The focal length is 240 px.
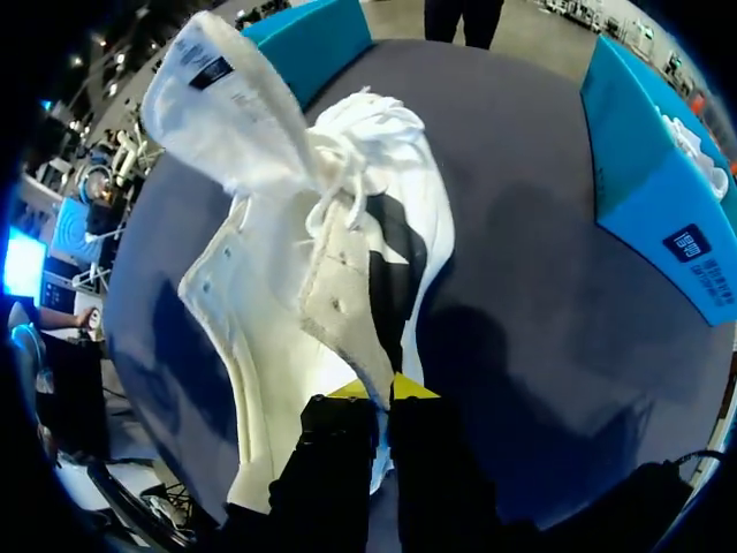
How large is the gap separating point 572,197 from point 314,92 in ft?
1.251

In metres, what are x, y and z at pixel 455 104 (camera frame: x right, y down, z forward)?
(0.090, -0.228, 0.237)

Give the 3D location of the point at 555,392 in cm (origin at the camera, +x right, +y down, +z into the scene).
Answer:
(15.1, 9.6, 15.8)

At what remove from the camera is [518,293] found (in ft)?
0.603

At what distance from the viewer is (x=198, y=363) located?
0.764ft

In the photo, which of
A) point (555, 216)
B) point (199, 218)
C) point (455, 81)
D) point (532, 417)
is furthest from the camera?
point (199, 218)

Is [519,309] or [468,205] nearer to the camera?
[519,309]

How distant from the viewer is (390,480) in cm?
16.7

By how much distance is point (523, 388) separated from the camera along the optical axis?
16.6 cm

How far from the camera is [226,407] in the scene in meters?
0.214

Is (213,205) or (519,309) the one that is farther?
(213,205)

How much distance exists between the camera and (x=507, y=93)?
0.229m

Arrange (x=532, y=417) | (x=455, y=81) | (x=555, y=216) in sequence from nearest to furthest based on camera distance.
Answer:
1. (x=532, y=417)
2. (x=555, y=216)
3. (x=455, y=81)

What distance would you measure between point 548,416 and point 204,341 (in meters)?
0.383

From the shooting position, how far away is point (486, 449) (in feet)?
0.526

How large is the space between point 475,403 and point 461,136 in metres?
0.268

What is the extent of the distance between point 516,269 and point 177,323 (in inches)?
16.75

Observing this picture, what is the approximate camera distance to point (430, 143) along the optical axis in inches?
9.04

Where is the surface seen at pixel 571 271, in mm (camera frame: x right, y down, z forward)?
(174, -11, 176)

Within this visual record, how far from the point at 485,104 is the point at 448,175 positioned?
142 mm

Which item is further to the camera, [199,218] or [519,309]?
[199,218]

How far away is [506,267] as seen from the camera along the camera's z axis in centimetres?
19.0

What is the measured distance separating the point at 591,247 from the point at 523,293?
0.099 meters
